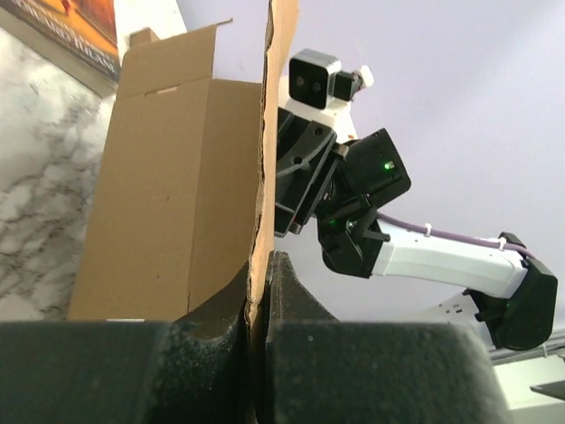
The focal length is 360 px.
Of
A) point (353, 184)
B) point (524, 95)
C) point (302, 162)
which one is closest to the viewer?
point (302, 162)

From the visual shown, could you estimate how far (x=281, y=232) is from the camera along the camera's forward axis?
0.971 feet

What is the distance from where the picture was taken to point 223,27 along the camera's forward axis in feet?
2.427

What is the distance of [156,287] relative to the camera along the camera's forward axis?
0.659ft

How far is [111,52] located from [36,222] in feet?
0.701

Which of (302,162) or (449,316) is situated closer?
(302,162)

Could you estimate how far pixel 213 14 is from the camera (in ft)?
2.417

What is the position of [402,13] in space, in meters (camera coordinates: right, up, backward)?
(0.231, 0.382, -0.676)

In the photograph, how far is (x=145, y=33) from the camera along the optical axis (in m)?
0.464

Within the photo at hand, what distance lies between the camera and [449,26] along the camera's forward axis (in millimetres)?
666

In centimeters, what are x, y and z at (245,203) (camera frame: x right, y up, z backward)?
(-2.1, 0.5, -20.1)

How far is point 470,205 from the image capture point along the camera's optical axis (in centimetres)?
74.5

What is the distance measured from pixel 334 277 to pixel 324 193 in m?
0.523

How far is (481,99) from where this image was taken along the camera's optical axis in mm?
688

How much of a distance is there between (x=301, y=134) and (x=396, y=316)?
2.229ft

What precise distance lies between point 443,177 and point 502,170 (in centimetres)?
11.5

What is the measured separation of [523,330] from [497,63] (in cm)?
50.2

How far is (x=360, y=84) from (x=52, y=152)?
0.269 metres

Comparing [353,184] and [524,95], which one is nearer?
[353,184]

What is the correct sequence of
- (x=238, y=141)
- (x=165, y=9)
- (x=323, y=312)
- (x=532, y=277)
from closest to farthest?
(x=323, y=312)
(x=238, y=141)
(x=532, y=277)
(x=165, y=9)

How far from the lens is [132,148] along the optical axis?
0.236 metres

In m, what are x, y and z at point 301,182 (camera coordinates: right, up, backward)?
(0.016, 0.025, -0.299)
